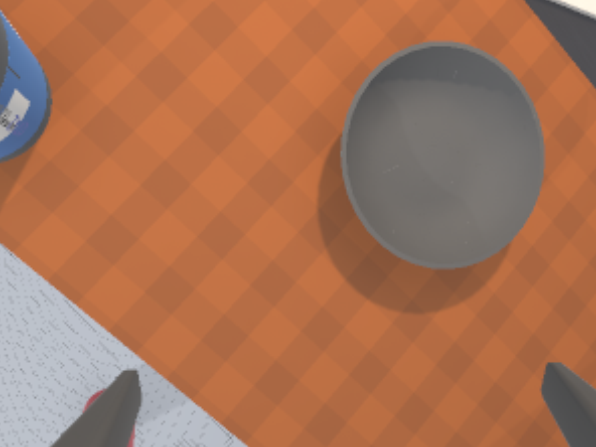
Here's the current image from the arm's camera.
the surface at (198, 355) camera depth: 308 mm
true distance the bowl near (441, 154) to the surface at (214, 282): 156 mm
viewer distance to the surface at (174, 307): 304 mm
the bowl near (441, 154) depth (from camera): 339 mm
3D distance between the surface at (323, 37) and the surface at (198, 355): 194 mm
